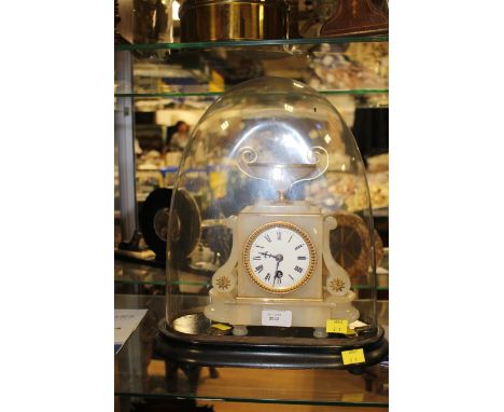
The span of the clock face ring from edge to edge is 0.10 m.
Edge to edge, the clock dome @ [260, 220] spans 0.29 m.
